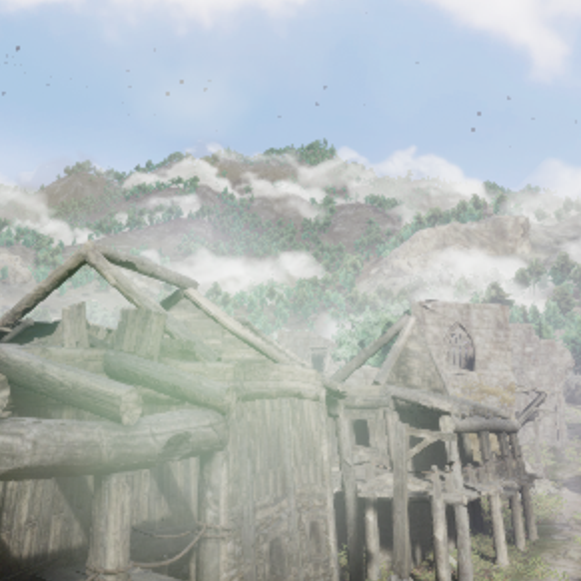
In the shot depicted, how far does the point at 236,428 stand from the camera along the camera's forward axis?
1495cm

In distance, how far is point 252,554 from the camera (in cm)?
1477

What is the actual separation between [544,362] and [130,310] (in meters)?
60.5

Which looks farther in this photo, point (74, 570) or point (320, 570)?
point (320, 570)

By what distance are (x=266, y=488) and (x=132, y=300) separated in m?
5.42

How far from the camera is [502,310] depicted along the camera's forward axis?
147 ft

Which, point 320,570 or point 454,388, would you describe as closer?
point 320,570

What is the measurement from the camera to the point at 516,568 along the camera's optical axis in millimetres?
28007

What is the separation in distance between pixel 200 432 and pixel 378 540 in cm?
1558

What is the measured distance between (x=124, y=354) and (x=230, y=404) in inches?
80.2

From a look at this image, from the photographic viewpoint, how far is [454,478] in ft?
80.0

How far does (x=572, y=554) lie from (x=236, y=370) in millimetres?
20299

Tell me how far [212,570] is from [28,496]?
8.88 feet

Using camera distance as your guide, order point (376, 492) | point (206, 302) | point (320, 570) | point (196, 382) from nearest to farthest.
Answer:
point (196, 382) → point (320, 570) → point (206, 302) → point (376, 492)

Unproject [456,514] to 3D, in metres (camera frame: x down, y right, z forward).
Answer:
(7.04, 5.14, 24.17)

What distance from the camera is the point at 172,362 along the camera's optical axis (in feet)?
42.2

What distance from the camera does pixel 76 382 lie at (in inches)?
320

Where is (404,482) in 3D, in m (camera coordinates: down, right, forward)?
(4.65, 2.66, 18.28)

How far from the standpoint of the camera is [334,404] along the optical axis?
2119 cm

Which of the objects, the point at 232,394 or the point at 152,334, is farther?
the point at 152,334

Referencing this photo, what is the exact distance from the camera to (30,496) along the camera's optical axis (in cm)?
922

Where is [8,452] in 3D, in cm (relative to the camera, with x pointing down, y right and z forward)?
(150, -271, 615)

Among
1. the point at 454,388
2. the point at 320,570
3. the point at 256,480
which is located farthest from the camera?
the point at 454,388
